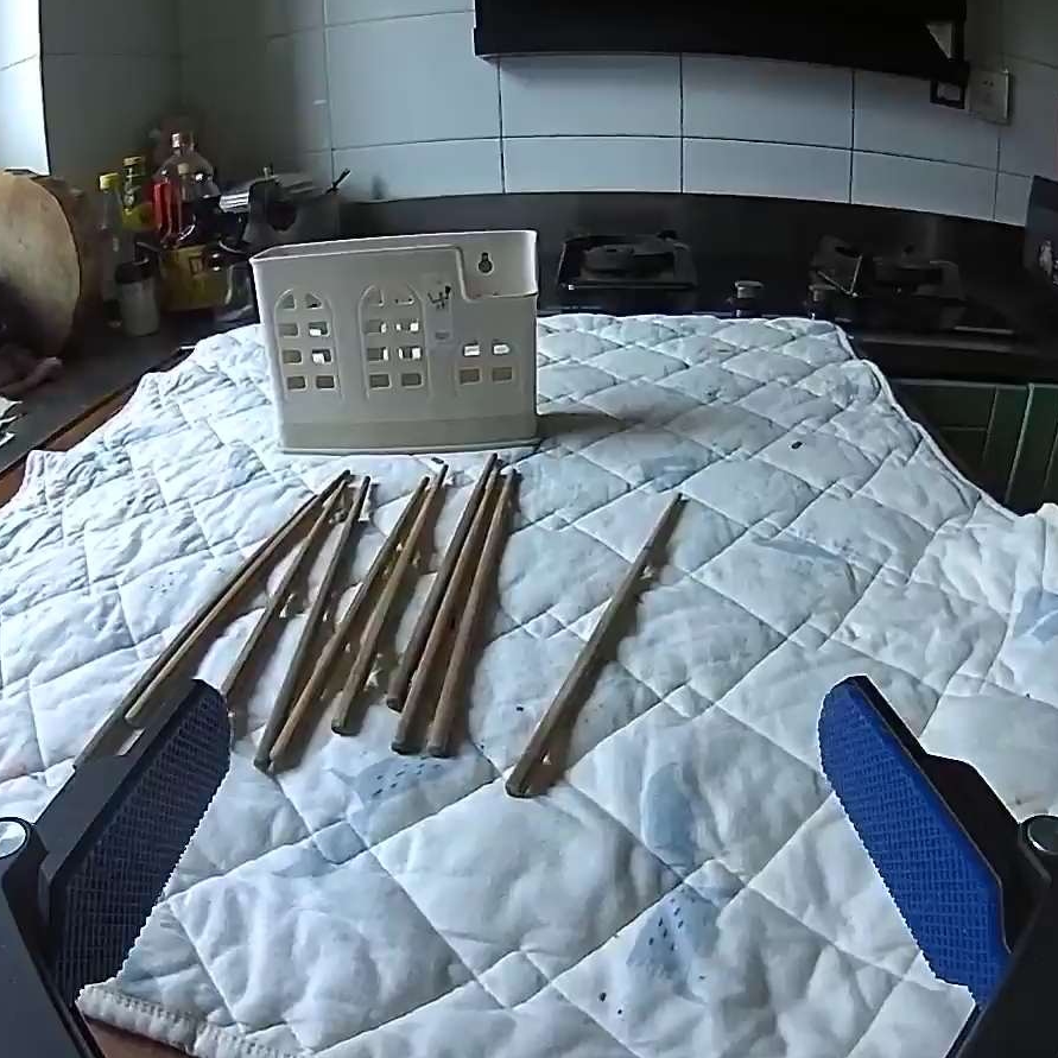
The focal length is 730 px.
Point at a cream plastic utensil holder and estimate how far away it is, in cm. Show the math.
Position in the image: (399, 344)
Endpoints: (269, 350), (535, 337)
Size in the image = √((535 - 269)² + (350 - 337)²) = 266 px
Real size ≈ 18.5 cm
Distance = focal length · real size / size in the image = 730 · 18.5 / 266 = 50.8 cm
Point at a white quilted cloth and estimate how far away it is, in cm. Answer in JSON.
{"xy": [663, 950], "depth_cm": 18.6}
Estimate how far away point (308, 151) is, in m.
1.287
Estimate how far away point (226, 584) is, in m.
0.362
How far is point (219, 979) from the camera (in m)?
0.175
